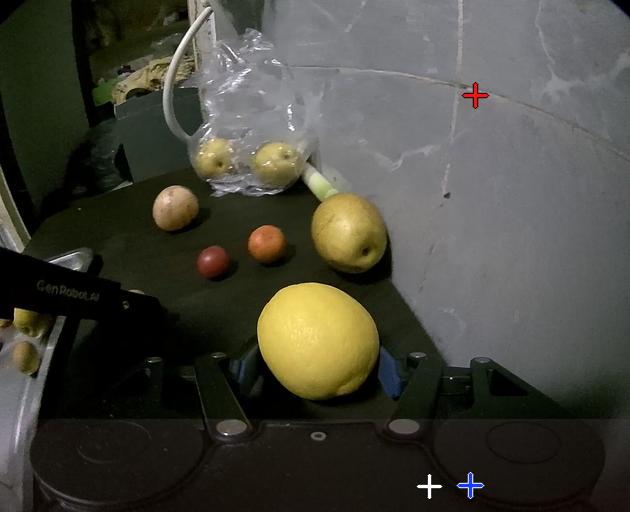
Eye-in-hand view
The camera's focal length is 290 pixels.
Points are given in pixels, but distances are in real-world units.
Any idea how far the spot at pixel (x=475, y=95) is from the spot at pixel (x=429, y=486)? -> 13.4 centimeters
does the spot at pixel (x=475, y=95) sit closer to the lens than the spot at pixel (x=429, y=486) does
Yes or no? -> no
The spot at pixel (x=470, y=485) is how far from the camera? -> 3.5 centimeters
